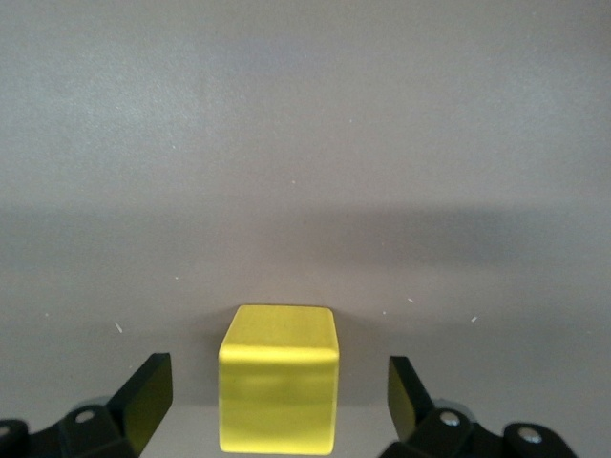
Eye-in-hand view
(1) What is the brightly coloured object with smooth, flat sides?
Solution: It is a yellow block.
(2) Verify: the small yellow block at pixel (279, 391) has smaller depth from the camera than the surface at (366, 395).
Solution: yes
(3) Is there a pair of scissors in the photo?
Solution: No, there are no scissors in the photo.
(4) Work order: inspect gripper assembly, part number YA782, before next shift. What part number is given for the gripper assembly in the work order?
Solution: YA782
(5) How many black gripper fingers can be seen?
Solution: Two black gripper fingers can be seen.
